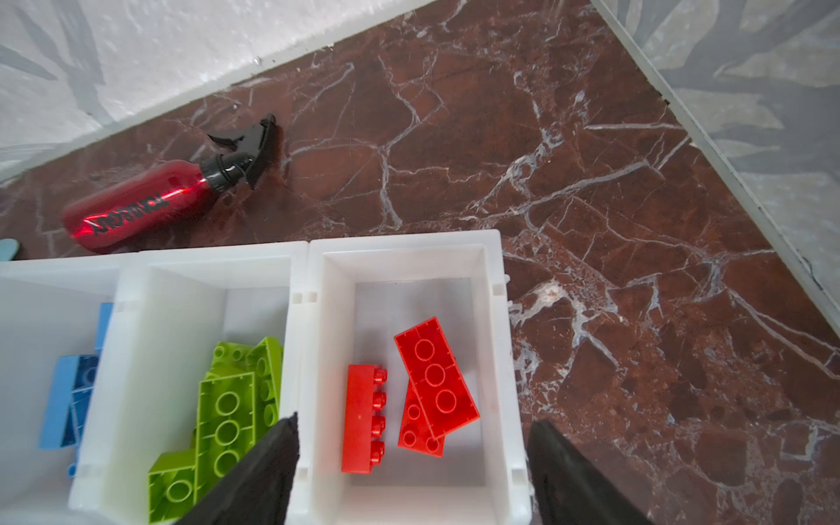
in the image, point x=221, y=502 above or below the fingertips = below
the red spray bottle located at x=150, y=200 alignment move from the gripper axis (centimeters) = left by 22.2 and up by 1.9
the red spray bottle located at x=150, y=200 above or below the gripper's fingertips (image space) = above
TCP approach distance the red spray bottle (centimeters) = 19.3
